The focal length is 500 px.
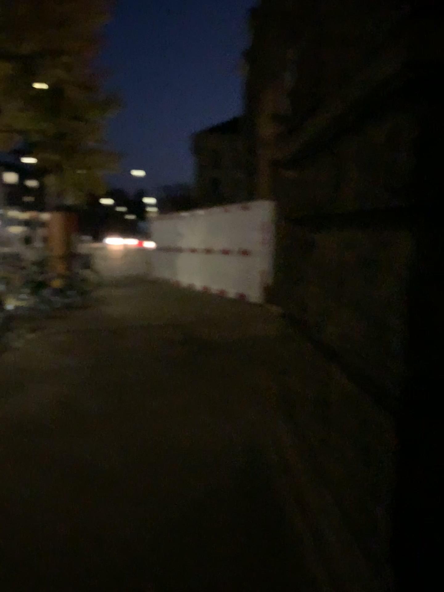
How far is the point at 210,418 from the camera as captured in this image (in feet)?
12.2

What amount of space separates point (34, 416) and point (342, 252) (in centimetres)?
287

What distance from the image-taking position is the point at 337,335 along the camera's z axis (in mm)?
1903

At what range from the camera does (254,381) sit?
473 cm

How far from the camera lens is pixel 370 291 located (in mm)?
1562

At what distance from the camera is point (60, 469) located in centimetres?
289

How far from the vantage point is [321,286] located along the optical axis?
2.16 meters

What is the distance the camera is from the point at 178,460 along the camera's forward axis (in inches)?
119

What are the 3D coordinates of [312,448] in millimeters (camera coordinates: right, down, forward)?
(425, 743, 2332)

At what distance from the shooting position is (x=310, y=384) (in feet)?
7.82

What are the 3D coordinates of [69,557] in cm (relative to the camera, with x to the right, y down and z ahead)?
(-63, 112, 209)

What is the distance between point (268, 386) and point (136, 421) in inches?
53.6

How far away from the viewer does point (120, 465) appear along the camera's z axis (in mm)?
2945

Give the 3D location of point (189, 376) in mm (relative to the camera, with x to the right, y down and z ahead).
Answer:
(-307, 854, 4883)
